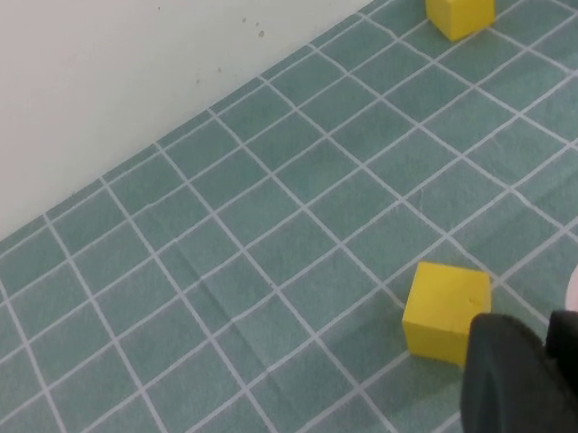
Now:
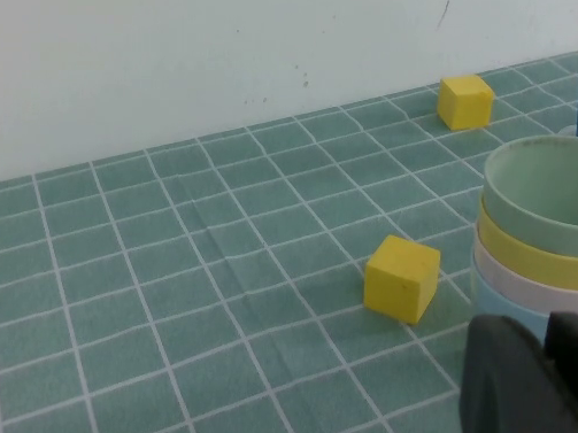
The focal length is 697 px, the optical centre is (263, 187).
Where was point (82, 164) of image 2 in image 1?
[36, 221]
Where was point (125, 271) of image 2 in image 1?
[123, 371]
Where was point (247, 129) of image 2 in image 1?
[211, 111]
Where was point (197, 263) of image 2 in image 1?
[201, 337]
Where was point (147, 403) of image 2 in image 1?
out of view
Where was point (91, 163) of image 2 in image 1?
[46, 216]
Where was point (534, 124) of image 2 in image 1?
[551, 3]
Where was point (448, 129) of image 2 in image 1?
[448, 40]
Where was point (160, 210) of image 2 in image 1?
[141, 265]
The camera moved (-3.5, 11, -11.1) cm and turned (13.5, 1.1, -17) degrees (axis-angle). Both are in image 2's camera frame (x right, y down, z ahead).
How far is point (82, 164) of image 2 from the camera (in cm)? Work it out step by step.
Match in image 1: (36, 221)
Lens distortion: small
With the camera's turn undone = (36, 221) rotated by (-13.5, -1.1, 17) degrees = (-10, 315)
Disparity in y = 315 - 164 = 151 px
Pixels from centre = 315 - 187 = 128 px
Depth = (focal length * move down - pixels from centre * move ahead) / disparity = (697 * 11 - 128 * (-11.1)) / 151 = (7667 - (-1420.8)) / 151 = 9087.8 / 151 = 60.2 cm
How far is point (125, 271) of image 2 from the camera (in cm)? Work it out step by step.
Match in image 1: (123, 371)
Lens distortion: small
With the camera's turn undone = (123, 371) rotated by (-13.5, -1.1, 17) degrees = (18, 503)
Disparity in y = 503 - 271 = 232 px
Pixels from centre = 503 - 187 = 316 px
Depth = (focal length * move down - pixels from centre * move ahead) / disparity = (697 * 11 - 316 * (-11.1)) / 232 = (7667 - (-3507.6)) / 232 = 11174.6 / 232 = 48.2 cm
